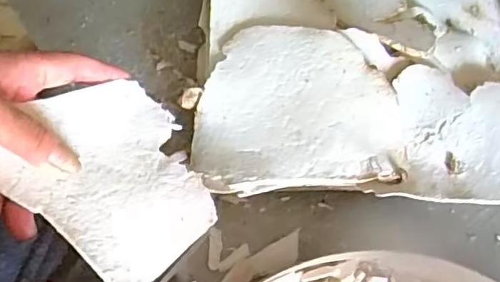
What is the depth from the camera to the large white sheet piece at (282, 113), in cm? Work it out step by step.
Opposite edges: (199, 104), (397, 104)
True size across the line of sight ~ 14.4 cm
Apparent size = 397 - 199 = 198 px
Focal length ~ 520 px
Distance = focal length * true size / apparent size = 520 * 14.4 / 198 = 37.8 cm
